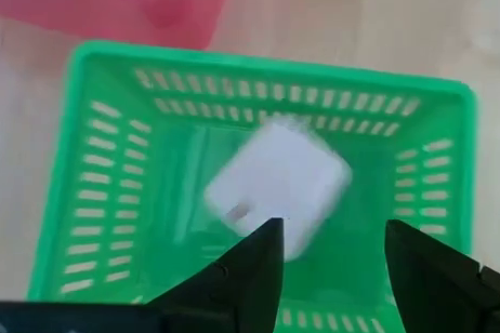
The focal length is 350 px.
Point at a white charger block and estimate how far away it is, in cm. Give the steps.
Pixel: (284, 178)
Edges: (242, 236), (315, 136)
Span in pixels = sqrt((315 - 242)^2 + (236 - 136)^2) = 124 px
Physical span: about 5.2 cm
Distance = focal length * physical span / span in pixels = 350 * 5.2 / 124 = 14.7 cm
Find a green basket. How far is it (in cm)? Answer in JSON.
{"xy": [168, 106], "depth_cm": 16.4}
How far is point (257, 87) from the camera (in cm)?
14.1
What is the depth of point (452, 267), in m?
0.072
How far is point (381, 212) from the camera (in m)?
0.180
